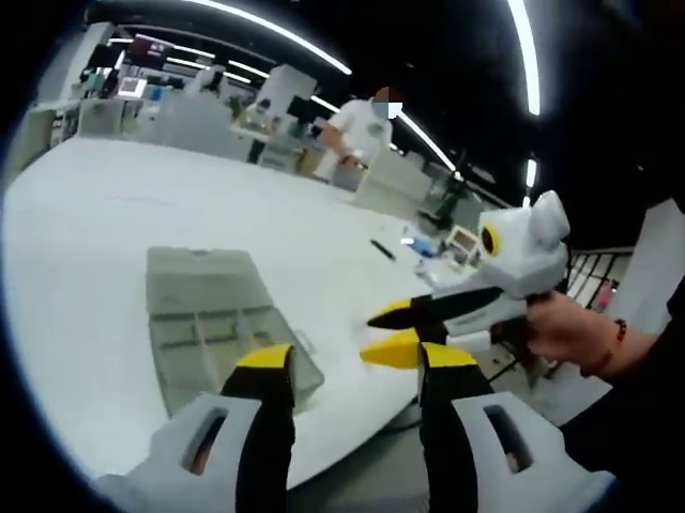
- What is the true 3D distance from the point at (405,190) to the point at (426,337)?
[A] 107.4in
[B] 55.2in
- B
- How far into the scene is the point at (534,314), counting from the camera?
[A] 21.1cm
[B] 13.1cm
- B
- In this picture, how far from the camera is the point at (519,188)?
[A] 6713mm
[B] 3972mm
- B
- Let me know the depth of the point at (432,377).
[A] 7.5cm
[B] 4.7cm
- A
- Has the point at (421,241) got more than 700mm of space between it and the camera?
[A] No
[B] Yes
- B
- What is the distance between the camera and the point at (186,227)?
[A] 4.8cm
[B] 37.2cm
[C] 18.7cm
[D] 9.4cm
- B
